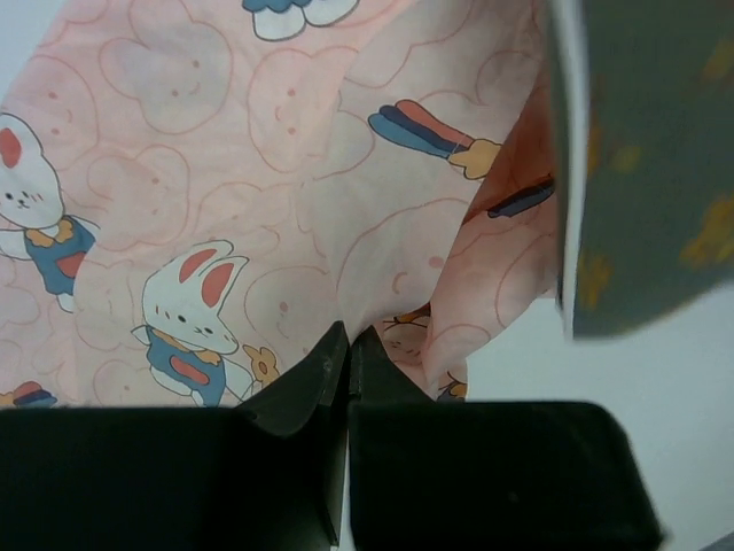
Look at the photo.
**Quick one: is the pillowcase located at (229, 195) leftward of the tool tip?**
yes

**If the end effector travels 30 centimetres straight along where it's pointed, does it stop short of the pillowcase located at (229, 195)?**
no

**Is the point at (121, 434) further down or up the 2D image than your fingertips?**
down

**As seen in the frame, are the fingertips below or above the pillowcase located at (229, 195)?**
below

